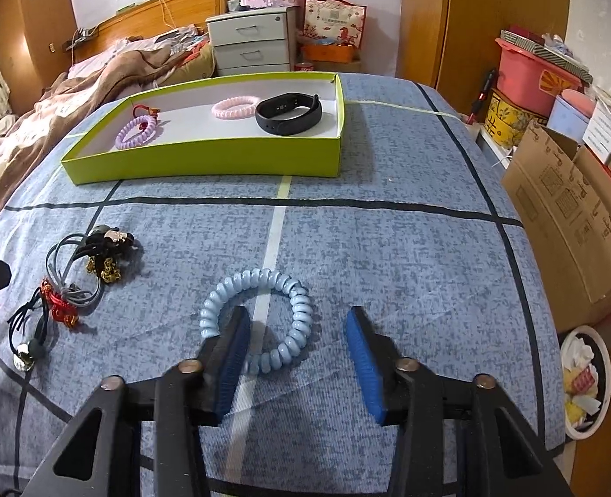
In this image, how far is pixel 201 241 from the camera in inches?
6.05

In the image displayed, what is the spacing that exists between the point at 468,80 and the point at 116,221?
3.610 ft

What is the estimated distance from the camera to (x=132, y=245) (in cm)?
15.3

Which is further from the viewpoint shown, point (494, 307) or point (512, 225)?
point (512, 225)

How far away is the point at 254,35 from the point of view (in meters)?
0.958

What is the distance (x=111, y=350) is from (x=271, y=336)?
9.0 centimetres

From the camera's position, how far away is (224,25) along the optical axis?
2.956 ft

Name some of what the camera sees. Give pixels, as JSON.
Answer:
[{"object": "bin", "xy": [582, 381]}, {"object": "light-blue coil bracelet", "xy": [259, 319]}]

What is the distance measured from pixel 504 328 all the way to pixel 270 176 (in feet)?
0.593

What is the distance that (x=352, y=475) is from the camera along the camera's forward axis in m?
0.080

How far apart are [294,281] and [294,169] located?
3.42 inches

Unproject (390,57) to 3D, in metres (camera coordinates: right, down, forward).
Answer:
(0.550, -1.197, 1.330)

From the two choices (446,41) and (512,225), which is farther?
(446,41)

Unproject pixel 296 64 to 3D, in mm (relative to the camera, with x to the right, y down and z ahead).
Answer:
(-42, -990, 1217)

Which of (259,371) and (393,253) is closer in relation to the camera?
(259,371)

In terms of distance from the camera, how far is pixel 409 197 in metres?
0.172

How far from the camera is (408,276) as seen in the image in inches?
5.37

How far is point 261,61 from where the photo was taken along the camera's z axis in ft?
3.554
